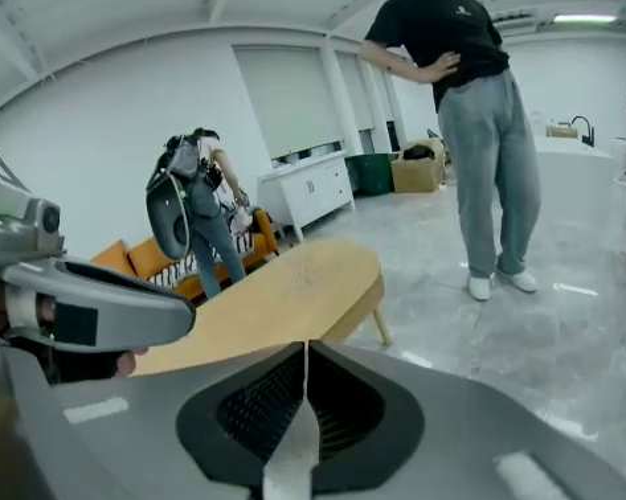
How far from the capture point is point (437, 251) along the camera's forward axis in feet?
4.276

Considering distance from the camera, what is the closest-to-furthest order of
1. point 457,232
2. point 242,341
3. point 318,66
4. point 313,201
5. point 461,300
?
point 242,341, point 461,300, point 457,232, point 313,201, point 318,66

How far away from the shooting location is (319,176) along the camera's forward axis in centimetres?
218.2

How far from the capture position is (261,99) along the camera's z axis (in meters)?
2.151

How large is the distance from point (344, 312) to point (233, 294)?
465 millimetres

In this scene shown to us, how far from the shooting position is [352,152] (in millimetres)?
3112

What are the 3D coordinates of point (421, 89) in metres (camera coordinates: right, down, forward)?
(2.505, -3.689, 3.525)

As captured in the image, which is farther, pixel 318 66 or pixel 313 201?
pixel 318 66

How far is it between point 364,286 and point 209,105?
239.8 cm

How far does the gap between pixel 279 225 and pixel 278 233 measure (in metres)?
0.156

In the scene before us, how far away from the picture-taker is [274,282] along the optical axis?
0.744 meters

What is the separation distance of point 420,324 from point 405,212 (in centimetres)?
151.3

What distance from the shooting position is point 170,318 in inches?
3.53

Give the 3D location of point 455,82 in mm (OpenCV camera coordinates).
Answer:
(518, -602, 501)

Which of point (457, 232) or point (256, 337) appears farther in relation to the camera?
point (457, 232)

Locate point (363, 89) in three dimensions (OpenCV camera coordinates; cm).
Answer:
(95.6, -303.2, 311.5)

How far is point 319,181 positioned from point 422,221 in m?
1.176

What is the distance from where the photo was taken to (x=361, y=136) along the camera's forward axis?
11.477 ft

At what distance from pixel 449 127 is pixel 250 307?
989 millimetres

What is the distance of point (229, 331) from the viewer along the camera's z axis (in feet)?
1.841

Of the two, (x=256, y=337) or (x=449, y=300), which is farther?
(x=449, y=300)

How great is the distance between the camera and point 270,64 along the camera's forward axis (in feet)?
6.839

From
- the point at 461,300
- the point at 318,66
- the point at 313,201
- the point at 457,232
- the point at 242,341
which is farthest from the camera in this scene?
the point at 318,66
